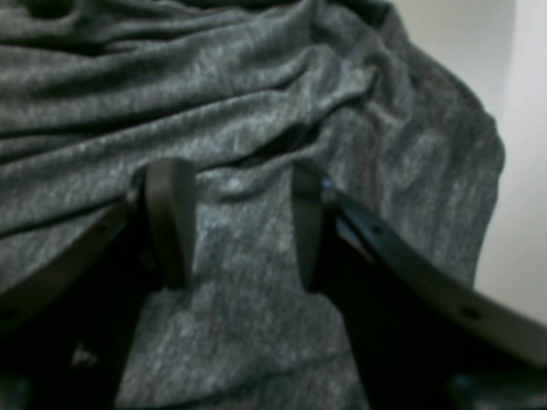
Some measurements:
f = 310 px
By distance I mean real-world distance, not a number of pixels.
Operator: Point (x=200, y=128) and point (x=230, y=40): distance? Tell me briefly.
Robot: Around 5.5cm.
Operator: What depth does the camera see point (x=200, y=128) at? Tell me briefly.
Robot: Around 15.9cm.
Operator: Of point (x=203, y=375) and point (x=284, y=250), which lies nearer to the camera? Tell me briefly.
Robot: Point (x=203, y=375), it seems.
